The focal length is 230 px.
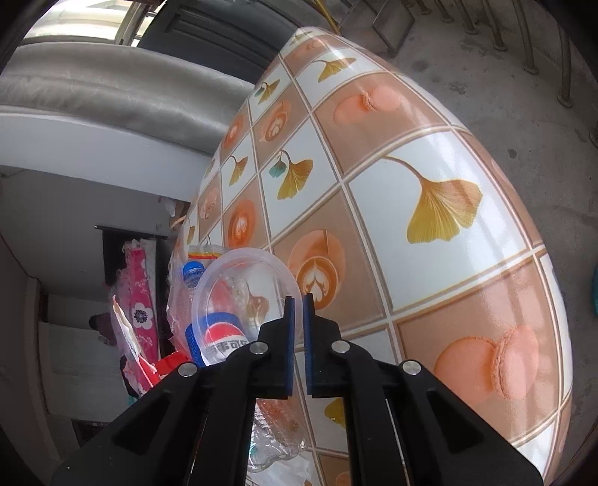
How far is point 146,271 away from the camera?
189.8 centimetres

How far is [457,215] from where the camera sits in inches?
3.89

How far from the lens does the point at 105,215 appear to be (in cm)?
161.2

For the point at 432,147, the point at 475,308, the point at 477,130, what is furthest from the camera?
the point at 477,130

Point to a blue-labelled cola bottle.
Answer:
(220, 332)

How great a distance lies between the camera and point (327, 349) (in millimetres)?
81

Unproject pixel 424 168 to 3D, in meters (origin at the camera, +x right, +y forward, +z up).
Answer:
(0.075, 0.116, 0.047)

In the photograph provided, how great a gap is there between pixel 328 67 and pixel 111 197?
2.082 metres

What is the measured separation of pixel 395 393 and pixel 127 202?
2.201 metres

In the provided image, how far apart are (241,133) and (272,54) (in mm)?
488

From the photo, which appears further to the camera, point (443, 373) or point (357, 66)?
point (357, 66)

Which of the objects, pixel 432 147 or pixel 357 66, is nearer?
pixel 432 147

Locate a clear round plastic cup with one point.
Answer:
[243, 295]

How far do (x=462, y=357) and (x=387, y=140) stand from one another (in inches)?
5.48

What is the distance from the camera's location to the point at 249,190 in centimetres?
27.4

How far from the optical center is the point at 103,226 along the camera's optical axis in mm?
1692

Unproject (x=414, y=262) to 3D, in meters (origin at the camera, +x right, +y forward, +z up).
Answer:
(0.064, 0.113, -0.008)

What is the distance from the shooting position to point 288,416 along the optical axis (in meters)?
0.167

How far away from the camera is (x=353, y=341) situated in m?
0.136
